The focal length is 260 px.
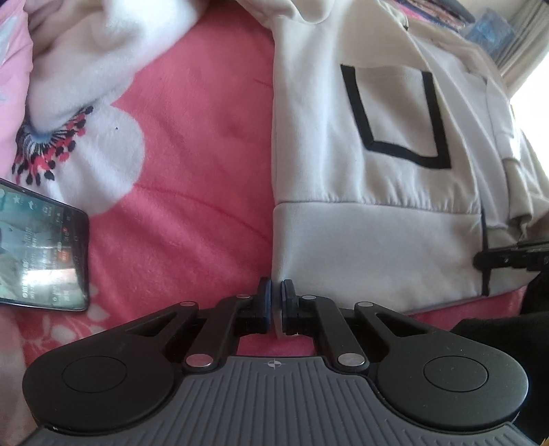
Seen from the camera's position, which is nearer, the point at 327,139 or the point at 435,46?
the point at 327,139

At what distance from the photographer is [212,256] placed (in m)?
0.155

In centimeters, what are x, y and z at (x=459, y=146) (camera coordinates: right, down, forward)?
(20.1, -8.6, 21.9)

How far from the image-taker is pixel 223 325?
0.078 metres

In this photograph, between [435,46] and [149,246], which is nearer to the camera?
[149,246]

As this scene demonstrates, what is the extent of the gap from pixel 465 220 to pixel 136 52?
329 millimetres

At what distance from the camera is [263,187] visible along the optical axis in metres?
0.170

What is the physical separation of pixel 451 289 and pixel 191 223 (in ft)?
0.708

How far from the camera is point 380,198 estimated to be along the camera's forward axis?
17.8 centimetres

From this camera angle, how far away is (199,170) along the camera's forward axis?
0.165 meters

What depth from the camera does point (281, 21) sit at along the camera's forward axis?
0.685 ft

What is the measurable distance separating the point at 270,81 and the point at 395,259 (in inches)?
7.17

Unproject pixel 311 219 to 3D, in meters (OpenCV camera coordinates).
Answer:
(0.022, -0.004, 0.159)

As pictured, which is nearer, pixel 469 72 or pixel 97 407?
pixel 97 407

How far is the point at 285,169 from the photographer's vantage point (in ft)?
0.538

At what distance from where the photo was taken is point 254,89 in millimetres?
198

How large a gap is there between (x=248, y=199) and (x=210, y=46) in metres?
0.177
